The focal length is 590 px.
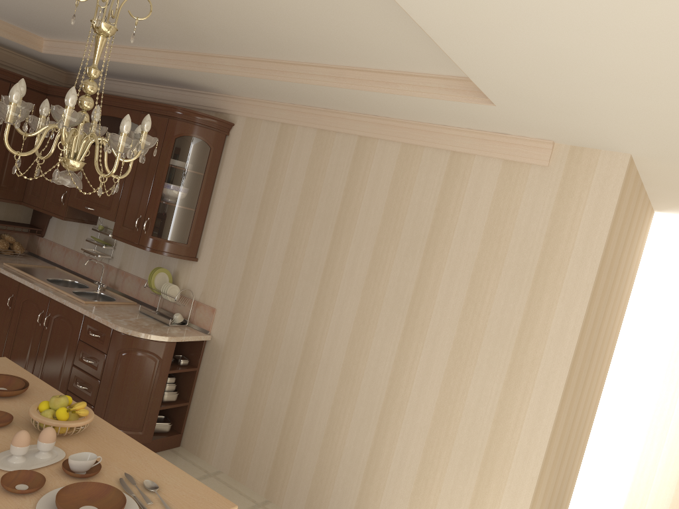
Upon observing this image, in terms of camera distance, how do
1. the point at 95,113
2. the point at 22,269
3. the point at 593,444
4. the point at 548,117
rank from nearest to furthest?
the point at 95,113
the point at 548,117
the point at 22,269
the point at 593,444

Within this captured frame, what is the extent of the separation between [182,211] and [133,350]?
1.01 meters

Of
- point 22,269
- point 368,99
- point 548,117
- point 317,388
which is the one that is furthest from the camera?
point 22,269

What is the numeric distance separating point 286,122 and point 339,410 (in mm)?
1890

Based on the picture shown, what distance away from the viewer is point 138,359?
12.2 ft

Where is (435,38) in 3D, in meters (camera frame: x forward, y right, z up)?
(1.96, 0.32, 0.72)

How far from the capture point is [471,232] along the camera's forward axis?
3205mm

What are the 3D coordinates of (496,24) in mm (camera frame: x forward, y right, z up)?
(1713, 459, 670)

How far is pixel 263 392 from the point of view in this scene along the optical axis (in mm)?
3838

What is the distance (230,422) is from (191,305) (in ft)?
2.88

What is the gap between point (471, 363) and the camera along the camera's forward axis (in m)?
3.14

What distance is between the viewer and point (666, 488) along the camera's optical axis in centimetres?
478

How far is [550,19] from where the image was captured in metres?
1.58

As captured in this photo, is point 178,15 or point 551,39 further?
point 178,15

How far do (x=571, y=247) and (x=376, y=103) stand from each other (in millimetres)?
1264

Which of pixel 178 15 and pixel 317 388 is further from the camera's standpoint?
pixel 317 388

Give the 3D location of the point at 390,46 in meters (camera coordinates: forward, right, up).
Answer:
(2.49, 0.22, 0.88)

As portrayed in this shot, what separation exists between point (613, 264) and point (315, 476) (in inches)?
83.8

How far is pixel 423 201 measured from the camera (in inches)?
133

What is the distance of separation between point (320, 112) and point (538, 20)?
2274 mm

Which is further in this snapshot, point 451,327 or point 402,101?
point 451,327

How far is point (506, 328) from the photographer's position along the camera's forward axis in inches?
121

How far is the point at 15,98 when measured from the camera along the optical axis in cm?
179
